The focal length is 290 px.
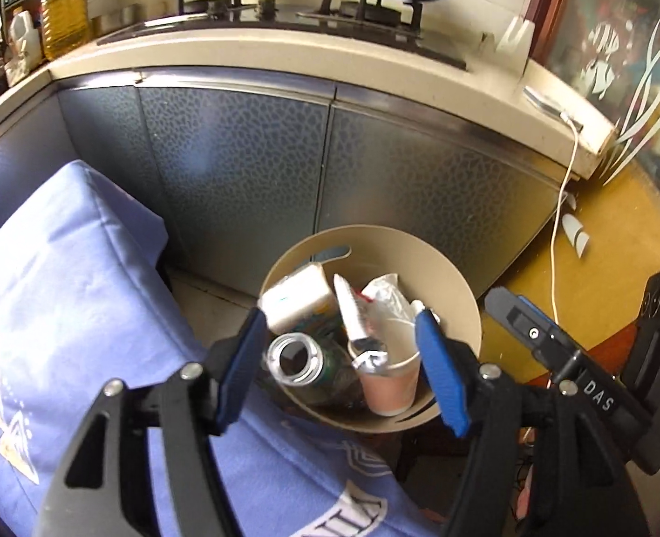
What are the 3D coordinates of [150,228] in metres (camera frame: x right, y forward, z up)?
(-0.325, 0.444, 0.067)

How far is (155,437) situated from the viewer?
0.441ft

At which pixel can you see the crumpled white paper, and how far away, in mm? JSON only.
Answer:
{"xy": [387, 297], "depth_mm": 282}

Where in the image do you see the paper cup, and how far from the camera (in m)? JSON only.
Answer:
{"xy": [390, 386], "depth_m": 0.243}

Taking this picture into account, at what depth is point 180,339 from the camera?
17.7 cm

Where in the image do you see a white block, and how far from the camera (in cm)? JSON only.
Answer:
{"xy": [294, 297], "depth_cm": 22.9}

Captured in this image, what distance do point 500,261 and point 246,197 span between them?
479 millimetres

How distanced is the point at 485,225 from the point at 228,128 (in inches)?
17.06

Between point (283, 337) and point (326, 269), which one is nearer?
point (283, 337)

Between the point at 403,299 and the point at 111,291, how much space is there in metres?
0.268

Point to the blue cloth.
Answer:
(71,288)

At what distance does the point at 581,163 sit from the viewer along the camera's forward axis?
0.247 meters

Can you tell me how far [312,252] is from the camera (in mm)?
300

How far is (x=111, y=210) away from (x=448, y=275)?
0.381 meters

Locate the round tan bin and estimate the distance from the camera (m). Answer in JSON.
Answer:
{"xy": [457, 297], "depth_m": 0.288}

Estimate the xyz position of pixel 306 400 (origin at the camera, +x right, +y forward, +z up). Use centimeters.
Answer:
(-2.0, 22.2, -11.0)

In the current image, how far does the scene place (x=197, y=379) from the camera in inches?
2.86

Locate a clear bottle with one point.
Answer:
(296, 362)

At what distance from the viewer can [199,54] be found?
0.280m

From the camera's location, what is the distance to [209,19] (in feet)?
1.047

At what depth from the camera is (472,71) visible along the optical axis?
0.294 meters

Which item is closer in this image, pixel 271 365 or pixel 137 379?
pixel 137 379
